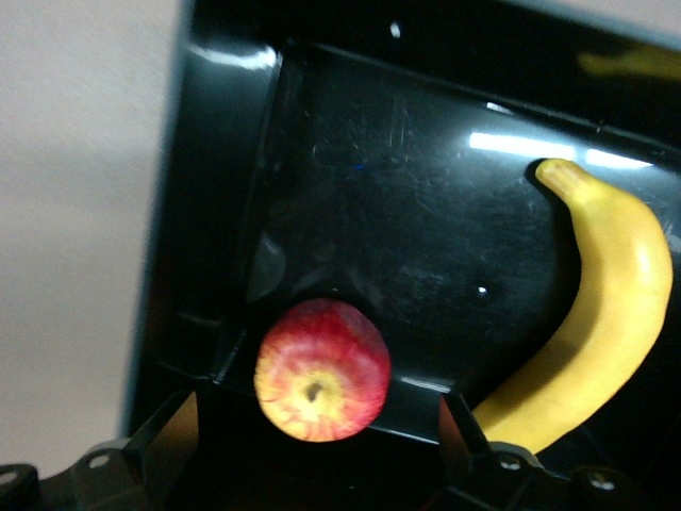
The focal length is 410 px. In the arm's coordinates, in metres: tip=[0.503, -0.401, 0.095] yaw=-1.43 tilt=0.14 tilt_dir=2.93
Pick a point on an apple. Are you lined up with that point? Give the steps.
Apple: pixel (322, 366)
Where the gripper would land: (325, 374)
Offset right in the picture ≈ -0.001 m
Offset up in the picture ≈ 0.004 m
Picture right, in the arm's axes = (cos(yaw), sin(yaw)) = (cos(-1.43), sin(-1.43)) = (0.140, -0.990)
Picture up, in the arm's axes = (-sin(yaw), cos(yaw)) = (0.990, 0.140)
Move = offset right · picture right + offset up · picture up = -0.001 · (0.140, -0.990) + 0.004 · (0.990, 0.140) = (0.004, 0.002) m
Goal = tip + move = (0.503, -0.401) + (0.004, 0.002) = (0.507, -0.399) m
Length of the move = √(0.004² + 0.002²) = 0.004 m
Lined up (within 0.02 m)? 0.004 < 0.02, so yes
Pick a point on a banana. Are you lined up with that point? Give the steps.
Banana: pixel (611, 327)
Where the gripper would land: (325, 374)
Offset right in the picture ≈ 0.146 m
Offset up in the picture ≈ 0.014 m
Picture right, in the arm's axes = (cos(yaw), sin(yaw)) = (cos(-1.43), sin(-1.43)) = (0.140, -0.990)
Picture up, in the arm's axes = (-sin(yaw), cos(yaw)) = (0.990, 0.140)
Move = offset right · picture right + offset up · picture up = 0.146 · (0.140, -0.990) + 0.014 · (0.990, 0.140) = (0.034, -0.143) m
Goal = tip + move = (0.503, -0.401) + (0.034, -0.143) = (0.537, -0.544) m
Length of the move = √(0.034² + (-0.143)²) = 0.147 m
Lined up (within 0.02 m)? 0.147 ≥ 0.02, so no
